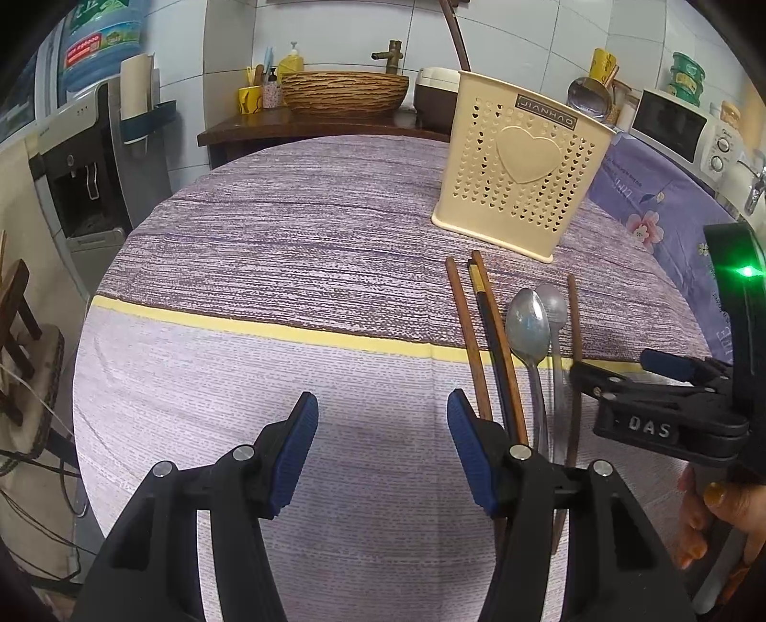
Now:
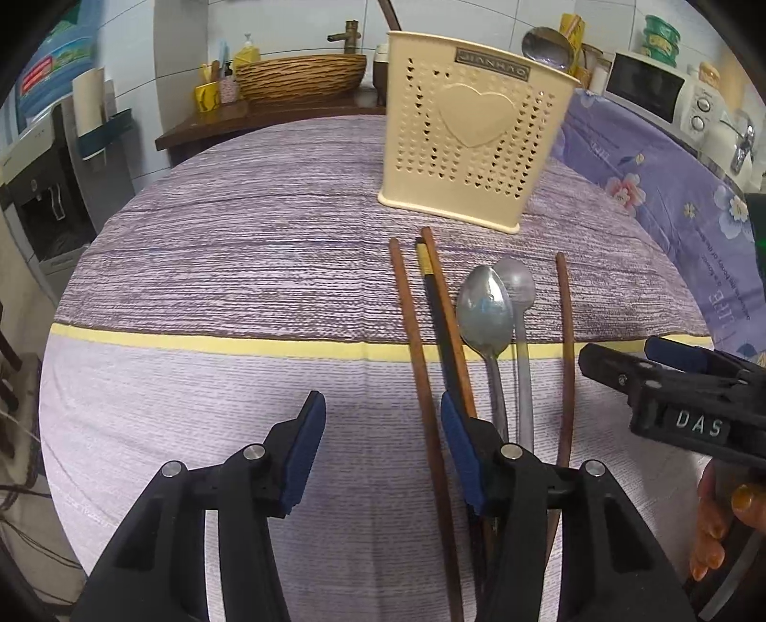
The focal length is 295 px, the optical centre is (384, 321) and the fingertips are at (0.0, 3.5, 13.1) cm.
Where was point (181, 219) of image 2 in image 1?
[241, 214]
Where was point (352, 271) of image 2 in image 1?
[415, 282]
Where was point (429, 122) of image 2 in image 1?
[487, 157]
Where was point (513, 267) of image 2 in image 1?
[549, 292]
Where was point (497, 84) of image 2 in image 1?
[548, 130]
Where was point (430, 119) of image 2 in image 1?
[488, 155]
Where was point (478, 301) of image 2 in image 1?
[523, 318]
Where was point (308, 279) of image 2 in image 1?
[377, 284]
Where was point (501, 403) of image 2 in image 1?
[540, 404]
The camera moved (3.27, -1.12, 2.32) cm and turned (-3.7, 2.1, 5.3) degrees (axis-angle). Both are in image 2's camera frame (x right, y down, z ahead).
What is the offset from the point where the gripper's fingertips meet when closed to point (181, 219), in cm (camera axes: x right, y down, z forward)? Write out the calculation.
In image 1: (241, 214)
Lens distortion: too large to triangulate
Depth: about 22.1 cm
Right of the camera: about -19.4 cm
Down from the camera: about -9.8 cm
Offset = (right, down, depth) - fingertips = (-19.4, -9.8, 22.1) - (0.0, 3.5, 13.1) = (-19.4, -13.3, 9.0) cm
Between the fingers? no
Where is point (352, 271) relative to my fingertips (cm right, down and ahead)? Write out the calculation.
In image 1: (415, 282)
Lens distortion: small
With the camera's turn undone = (415, 282) rotated by (3.7, -2.1, -5.3) degrees = (400, 260)
Disparity in x = 400 - 352 = 48 px
Pixels from centre = 400 - 384 = 16 px
Depth = (focal length * move right - pixels from centre * move ahead) / disparity = (295 * 3.27 - 16 * 2.32) / 48 = (964.65 - 37.12) / 48 = 927.53 / 48 = 19.3 cm
Right of the camera = (x - centre x) * depth / focal length = (352 - 384) * 19.3 / 295 = -2.1 cm
Down from the camera = (y - centre y) * depth / focal length = (271 - 321) * 19.3 / 295 = -3.3 cm
Offset = (right, down, depth) - fingertips = (-2.1, -3.3, 19.3) - (0.0, 3.5, 13.1) = (-2.1, -6.8, 6.2) cm
Between the fingers? no
